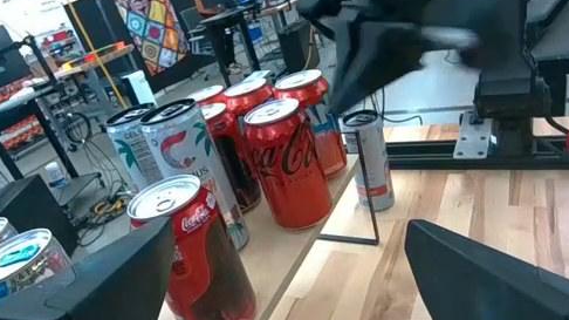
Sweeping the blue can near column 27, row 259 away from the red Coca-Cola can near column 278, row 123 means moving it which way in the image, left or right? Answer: left
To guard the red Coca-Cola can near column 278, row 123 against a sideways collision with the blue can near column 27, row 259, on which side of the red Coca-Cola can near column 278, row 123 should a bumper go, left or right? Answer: left
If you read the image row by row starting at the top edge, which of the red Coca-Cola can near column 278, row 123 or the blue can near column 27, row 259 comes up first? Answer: the red Coca-Cola can
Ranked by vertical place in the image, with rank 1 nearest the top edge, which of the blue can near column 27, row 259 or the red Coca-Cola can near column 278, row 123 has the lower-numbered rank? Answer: the red Coca-Cola can
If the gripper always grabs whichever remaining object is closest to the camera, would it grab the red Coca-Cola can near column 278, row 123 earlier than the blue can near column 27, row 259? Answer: no
